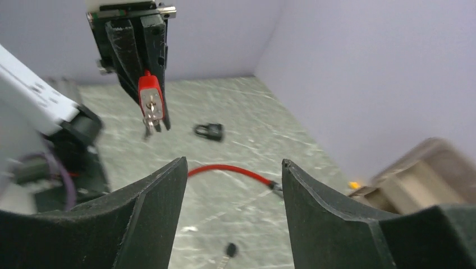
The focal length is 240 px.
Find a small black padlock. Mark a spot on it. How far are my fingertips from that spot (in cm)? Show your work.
Where the fingertips would meet: at (233, 164), depth ≈ 14.9 cm
Small black padlock: at (210, 131), depth ≈ 73.8 cm
Ahead = object depth - fingertip depth = 73.8 - 14.9 = 58.9 cm
Right of the fingertips ≈ -9.0 cm
Down from the fingertips ≈ -2.5 cm
Straight-line distance = sqrt(ahead^2 + right^2 + down^2) = sqrt(58.9^2 + (-9.0)^2 + (-2.5)^2) = 59.6 cm
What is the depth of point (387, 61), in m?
0.707
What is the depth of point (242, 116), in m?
0.879
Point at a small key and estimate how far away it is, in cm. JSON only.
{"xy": [232, 249], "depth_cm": 53.9}
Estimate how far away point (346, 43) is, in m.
0.788
